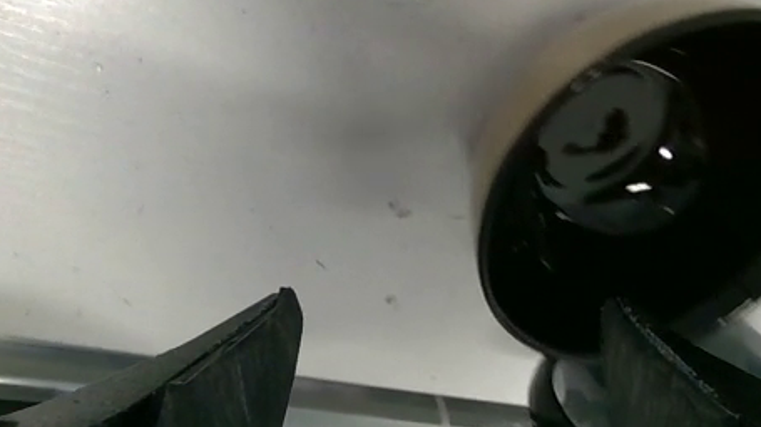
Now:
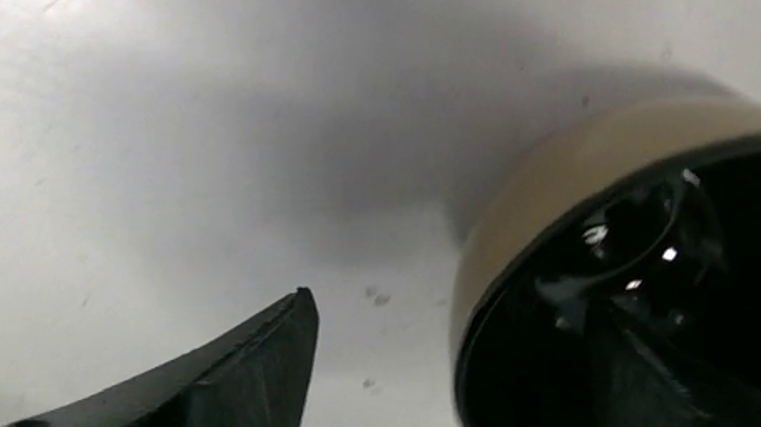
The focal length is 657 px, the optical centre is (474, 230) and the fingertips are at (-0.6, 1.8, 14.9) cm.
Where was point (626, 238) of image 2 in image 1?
[619, 140]
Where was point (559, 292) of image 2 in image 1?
[562, 197]
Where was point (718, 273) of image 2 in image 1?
[701, 166]
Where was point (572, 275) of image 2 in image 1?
[573, 181]
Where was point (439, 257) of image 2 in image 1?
[454, 165]
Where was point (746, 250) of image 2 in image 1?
[727, 142]
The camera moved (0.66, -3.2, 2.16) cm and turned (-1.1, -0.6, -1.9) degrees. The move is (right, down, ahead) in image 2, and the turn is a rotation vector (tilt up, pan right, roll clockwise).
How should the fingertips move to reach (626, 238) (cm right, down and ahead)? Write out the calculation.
In image 1: (619, 140)
Lens distortion: small
With the camera's turn undone = (619, 140) rotated by (1.1, 0.6, 1.9) degrees = (630, 132)
Parallax in y = 132 - 238 = -106 px
Pixels from centre = 132 - 230 = -98 px
Depth = (focal length · move down - pixels from centre · move ahead) / parallax = (657 · (-3.2) - (-98) · 2.16) / (-106) = (-2102.4 - (-211.68)) / (-106) = -1890.72 / (-106) = 17.8 cm
Right of the camera = (x - centre x) · depth / focal length = (626 - 474) · 17.8 / 657 = 4.1 cm
Down from the camera = (y - centre y) · depth / focal length = (238 - 230) · 17.8 / 657 = 0.2 cm
From the fingertips = (right, down, depth) - fingertips = (4.1, 0.2, 17.8) - (-0.6, 1.8, 14.9) = (4.7, -1.6, 2.9) cm
Between the fingers? no
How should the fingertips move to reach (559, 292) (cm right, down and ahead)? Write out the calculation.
In image 1: (562, 197)
Lens distortion: small
With the camera's turn undone = (562, 197) rotated by (1.1, 0.6, 1.9) degrees = (570, 187)
Parallax in y = 187 - 292 = -105 px
Pixels from centre = 187 - 230 = -43 px
Depth = (focal length · move down - pixels from centre · move ahead) / parallax = (657 · (-3.2) - (-43) · 2.16) / (-105) = (-2102.4 - (-92.88)) / (-105) = -2009.52 / (-105) = 19.1 cm
Right of the camera = (x - centre x) · depth / focal length = (559 - 474) · 19.1 / 657 = 2.5 cm
Down from the camera = (y - centre y) · depth / focal length = (292 - 230) · 19.1 / 657 = 1.8 cm
From the fingertips = (right, down, depth) - fingertips = (2.5, 1.8, 19.1) - (-0.6, 1.8, 14.9) = (3.1, 0.0, 4.2) cm
Between the fingers? no
